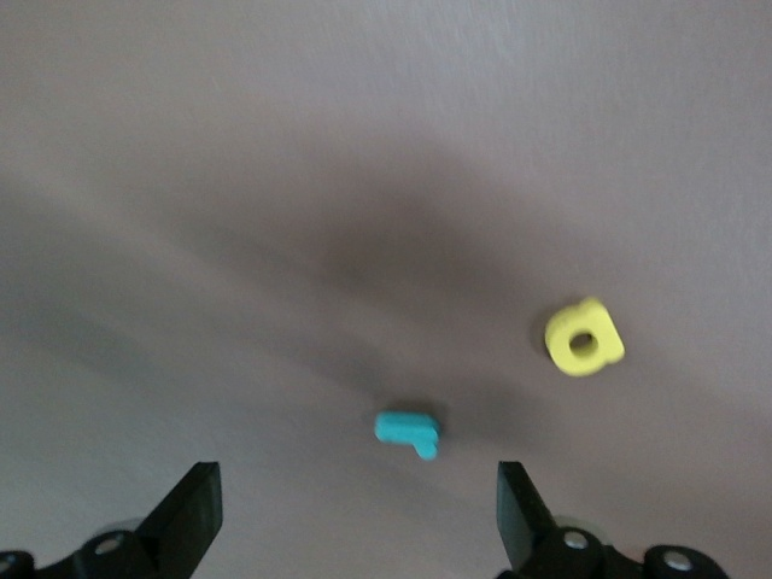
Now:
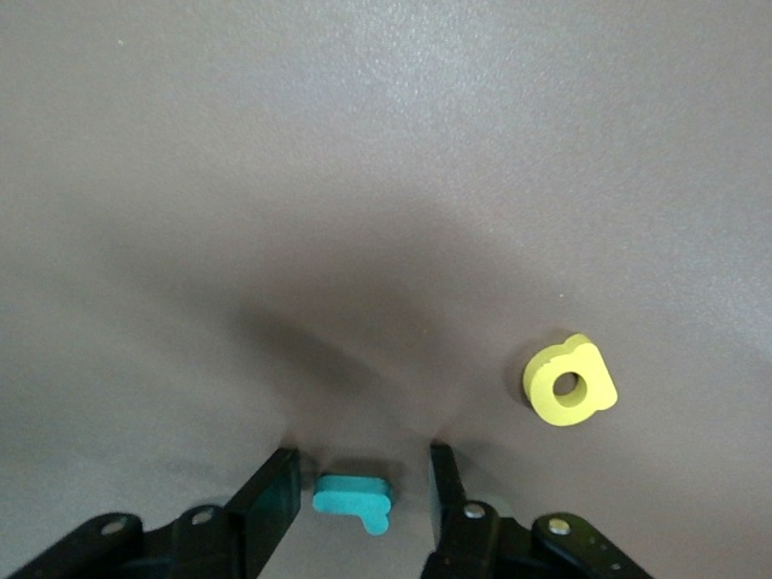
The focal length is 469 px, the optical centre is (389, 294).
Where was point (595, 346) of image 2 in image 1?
[605, 309]
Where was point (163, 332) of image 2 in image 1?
[254, 307]
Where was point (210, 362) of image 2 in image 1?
[291, 329]
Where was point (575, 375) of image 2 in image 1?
[589, 335]
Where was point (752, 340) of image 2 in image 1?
[748, 298]
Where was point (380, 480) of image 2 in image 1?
[428, 416]
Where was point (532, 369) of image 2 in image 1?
[551, 328]
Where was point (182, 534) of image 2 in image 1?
on the gripper
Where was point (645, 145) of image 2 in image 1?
[648, 136]
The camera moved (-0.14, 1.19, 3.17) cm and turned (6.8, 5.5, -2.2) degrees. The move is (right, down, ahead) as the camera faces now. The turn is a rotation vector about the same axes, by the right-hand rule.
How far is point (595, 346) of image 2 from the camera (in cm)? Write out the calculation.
Match in image 1: (605, 309)
Lens distortion: small
Without the rotation = (605, 309) rotated by (-6.8, -5.5, 2.2) degrees = (553, 371)
Shift in x = 553 - 595 = -42 px
Pixels from centre = 553 - 389 = 164 px
Depth = (focal length * move right - pixels from centre * move ahead) / shift = (469 * (-0.14) - 164 * 3.17) / (-42) = (-65.66 - 519.88) / (-42) = -585.54 / (-42) = 13.9 cm
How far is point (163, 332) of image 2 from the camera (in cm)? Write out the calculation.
Match in image 1: (254, 307)
Lens distortion: small
Without the rotation = (254, 307) rotated by (-6.8, -5.5, 2.2) degrees = (201, 358)
Shift in x = 201 - 163 = 38 px
Pixels from centre = 201 - 389 = -188 px
Depth = (focal length * move right - pixels from centre * move ahead) / shift = (469 * (-0.14) - (-188) * 3.17) / 38 = (-65.66 - (-595.96)) / 38 = 530.3 / 38 = 14.0 cm
